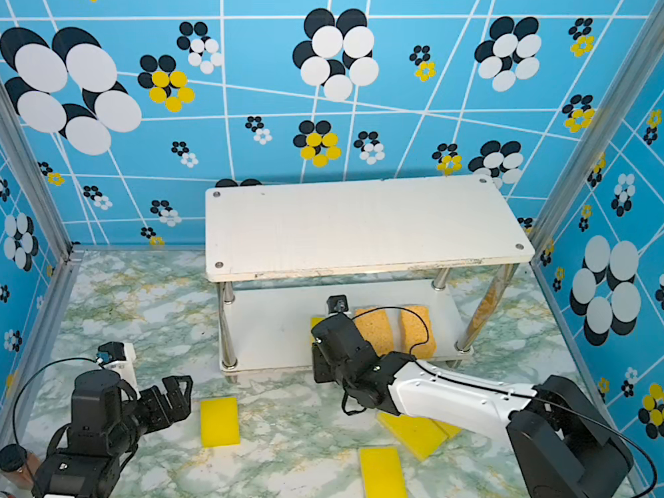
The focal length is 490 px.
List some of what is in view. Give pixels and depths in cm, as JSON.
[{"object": "yellow sponge", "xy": [382, 469], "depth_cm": 89.5}]
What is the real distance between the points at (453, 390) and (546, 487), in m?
0.133
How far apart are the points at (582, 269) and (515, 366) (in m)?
0.285
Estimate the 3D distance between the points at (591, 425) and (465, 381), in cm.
12.8
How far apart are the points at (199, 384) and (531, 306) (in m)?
0.762
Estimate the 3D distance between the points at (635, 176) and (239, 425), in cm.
88.3
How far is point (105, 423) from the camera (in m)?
0.620
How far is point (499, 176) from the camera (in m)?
1.112
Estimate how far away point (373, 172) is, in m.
1.114
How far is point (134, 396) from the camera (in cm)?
72.5
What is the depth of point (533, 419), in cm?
48.2
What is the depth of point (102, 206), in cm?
117.7
